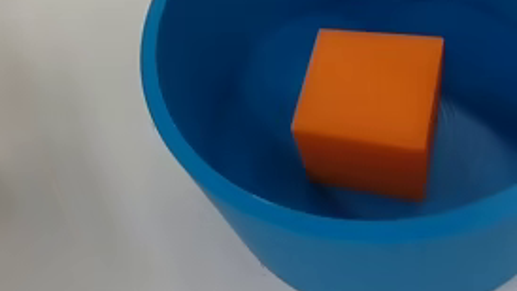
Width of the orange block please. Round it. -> 5cm
